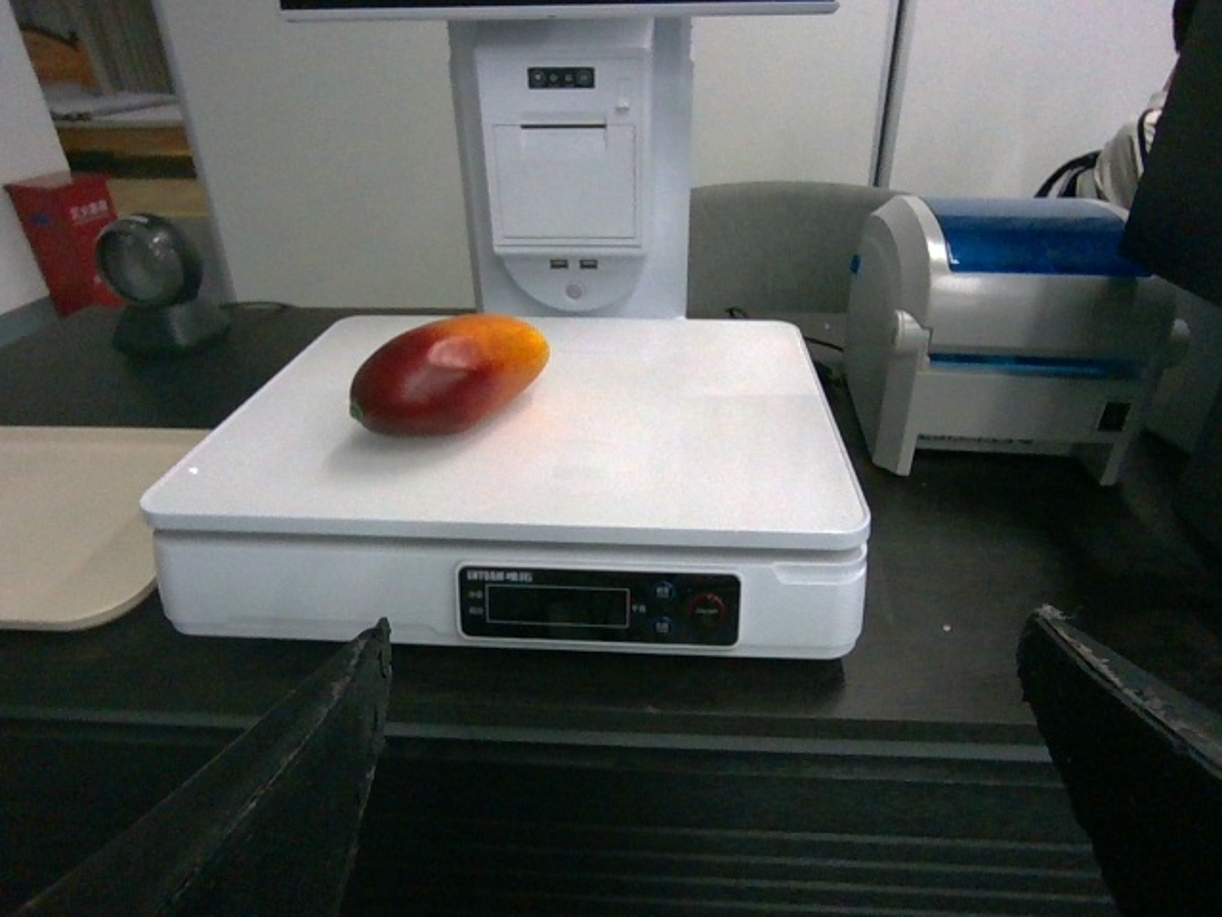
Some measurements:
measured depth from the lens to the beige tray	505 millimetres
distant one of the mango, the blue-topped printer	the blue-topped printer
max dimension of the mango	114 millimetres
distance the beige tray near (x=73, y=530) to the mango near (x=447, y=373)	305 millimetres
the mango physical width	59 millimetres
